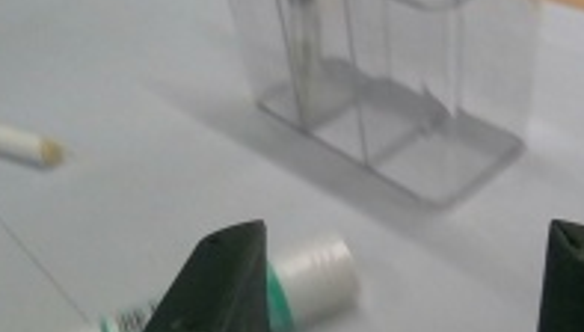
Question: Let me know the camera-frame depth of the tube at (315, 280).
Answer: around 8.2 inches

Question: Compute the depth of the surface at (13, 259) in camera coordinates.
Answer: around 10.7 inches

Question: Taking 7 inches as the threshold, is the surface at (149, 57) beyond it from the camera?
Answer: yes

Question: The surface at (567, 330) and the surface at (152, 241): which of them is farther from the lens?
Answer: the surface at (152, 241)

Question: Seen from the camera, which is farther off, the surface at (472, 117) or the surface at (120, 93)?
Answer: the surface at (120, 93)

